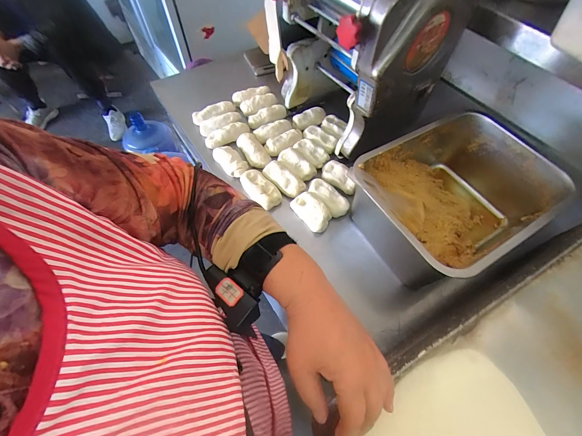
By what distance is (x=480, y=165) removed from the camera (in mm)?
629

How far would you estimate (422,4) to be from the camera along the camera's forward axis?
409 millimetres

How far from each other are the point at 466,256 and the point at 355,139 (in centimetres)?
33.0

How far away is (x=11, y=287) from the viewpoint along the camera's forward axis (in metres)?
0.147

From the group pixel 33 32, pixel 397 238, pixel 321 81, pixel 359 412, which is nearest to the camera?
pixel 359 412

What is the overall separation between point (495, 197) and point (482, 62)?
1.575 ft

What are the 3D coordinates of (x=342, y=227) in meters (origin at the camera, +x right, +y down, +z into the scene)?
(0.114, 0.022, 0.595)

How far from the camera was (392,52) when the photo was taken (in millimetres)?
444

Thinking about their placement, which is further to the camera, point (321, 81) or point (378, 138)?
point (321, 81)

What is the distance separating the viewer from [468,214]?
60.6 centimetres

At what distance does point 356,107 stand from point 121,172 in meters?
0.450

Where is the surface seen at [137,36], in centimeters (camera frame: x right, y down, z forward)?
(-101.2, -119.9, 178.3)

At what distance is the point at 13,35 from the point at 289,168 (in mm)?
1675

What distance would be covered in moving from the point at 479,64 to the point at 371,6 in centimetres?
64.8

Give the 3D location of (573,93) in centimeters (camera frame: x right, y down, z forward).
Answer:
(70.9, -31.3, 68.0)

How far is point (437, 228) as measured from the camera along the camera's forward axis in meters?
0.502

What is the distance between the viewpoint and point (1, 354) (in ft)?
0.434

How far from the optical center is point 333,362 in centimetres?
22.7

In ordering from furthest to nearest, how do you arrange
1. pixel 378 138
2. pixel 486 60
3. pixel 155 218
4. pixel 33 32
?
pixel 33 32 → pixel 486 60 → pixel 378 138 → pixel 155 218

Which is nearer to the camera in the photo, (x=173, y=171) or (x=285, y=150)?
(x=173, y=171)

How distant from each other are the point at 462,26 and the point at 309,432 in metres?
1.289

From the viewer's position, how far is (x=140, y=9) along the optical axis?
4.605 ft

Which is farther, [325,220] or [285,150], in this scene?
[285,150]
